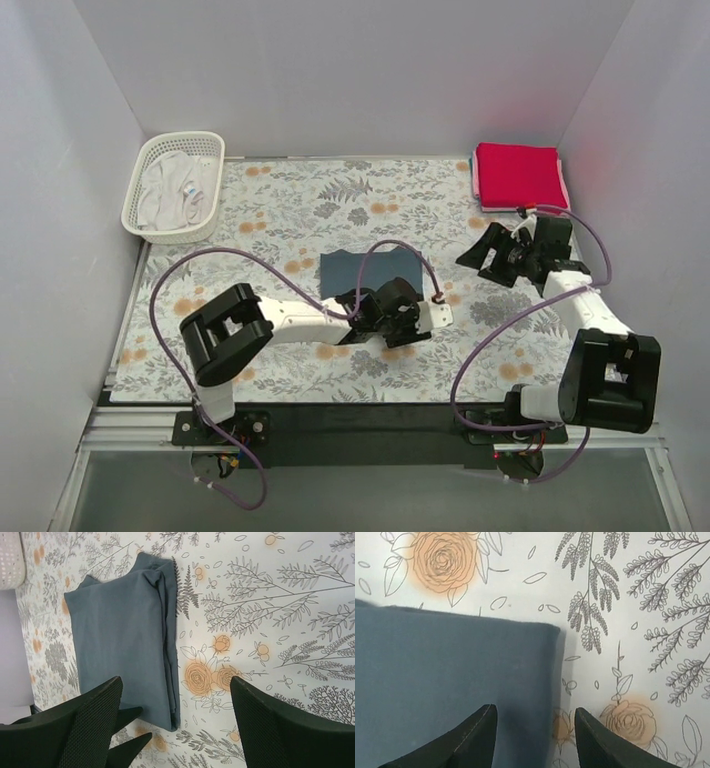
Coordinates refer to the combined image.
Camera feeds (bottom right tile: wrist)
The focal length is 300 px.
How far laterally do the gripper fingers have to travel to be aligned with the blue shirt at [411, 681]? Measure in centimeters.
7.2 centimeters to the left
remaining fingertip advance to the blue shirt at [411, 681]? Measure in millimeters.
28 millimeters
